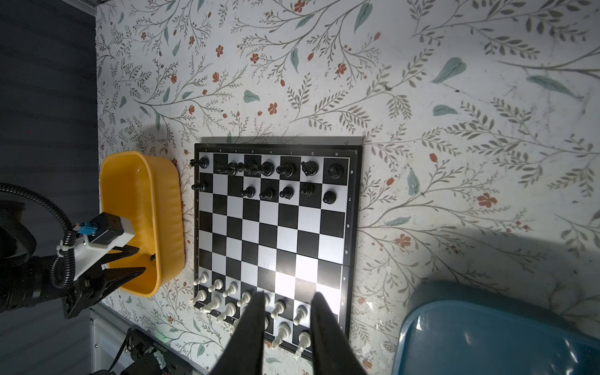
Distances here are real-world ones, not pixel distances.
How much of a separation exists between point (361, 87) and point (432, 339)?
0.962 feet

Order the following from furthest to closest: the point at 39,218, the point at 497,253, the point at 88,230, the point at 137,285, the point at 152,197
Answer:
the point at 39,218 → the point at 137,285 → the point at 152,197 → the point at 88,230 → the point at 497,253

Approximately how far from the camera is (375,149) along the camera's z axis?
271mm

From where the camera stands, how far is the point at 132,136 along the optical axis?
0.455 metres

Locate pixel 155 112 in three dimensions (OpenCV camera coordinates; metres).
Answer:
(-0.296, -0.144, 0.420)

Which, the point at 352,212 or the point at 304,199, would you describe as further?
the point at 304,199

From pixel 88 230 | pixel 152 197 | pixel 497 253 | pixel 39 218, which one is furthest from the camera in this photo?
pixel 39 218

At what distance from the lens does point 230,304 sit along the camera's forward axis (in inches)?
13.91

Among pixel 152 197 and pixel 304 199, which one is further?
pixel 152 197

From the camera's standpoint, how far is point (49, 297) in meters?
0.274

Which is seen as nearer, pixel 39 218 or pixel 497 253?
pixel 497 253

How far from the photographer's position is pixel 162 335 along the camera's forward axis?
466 millimetres

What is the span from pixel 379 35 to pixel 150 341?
70.0 centimetres

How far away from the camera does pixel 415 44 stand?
0.804 feet

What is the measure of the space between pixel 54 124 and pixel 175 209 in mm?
401

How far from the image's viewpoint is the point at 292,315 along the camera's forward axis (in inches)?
12.45

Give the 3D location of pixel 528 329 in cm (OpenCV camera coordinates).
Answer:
(22.5, 13.1, 22.8)

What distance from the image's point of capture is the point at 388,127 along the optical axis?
0.263m

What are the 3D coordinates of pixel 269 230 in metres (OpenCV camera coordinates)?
(-0.047, 0.060, 0.320)

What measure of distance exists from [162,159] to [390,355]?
18.06 inches

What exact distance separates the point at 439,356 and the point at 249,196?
0.974 feet

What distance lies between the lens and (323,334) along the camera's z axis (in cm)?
6.9

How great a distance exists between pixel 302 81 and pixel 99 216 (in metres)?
0.335
